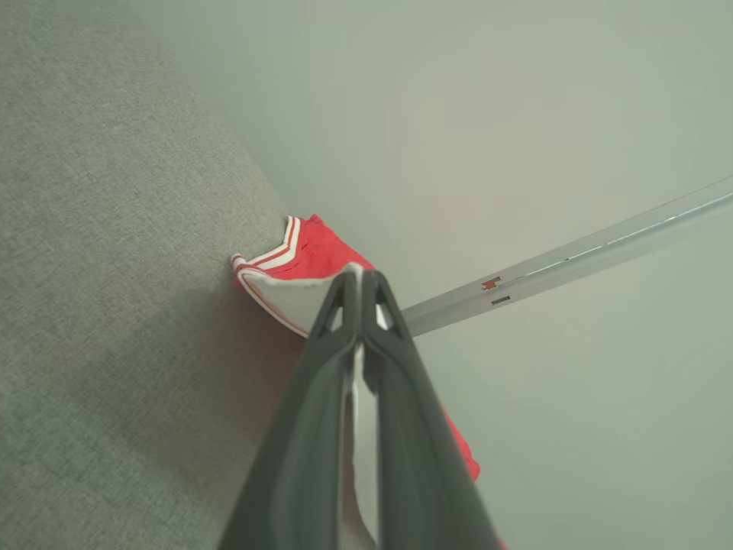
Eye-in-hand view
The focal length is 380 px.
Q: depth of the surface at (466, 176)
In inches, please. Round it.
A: 25 inches
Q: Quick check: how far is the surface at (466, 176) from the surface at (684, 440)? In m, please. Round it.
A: 0.80 meters
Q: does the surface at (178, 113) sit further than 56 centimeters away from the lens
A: no
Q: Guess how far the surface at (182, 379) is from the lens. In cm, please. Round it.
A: 20 centimeters
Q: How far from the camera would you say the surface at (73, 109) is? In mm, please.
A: 217 millimeters
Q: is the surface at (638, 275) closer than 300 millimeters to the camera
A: no
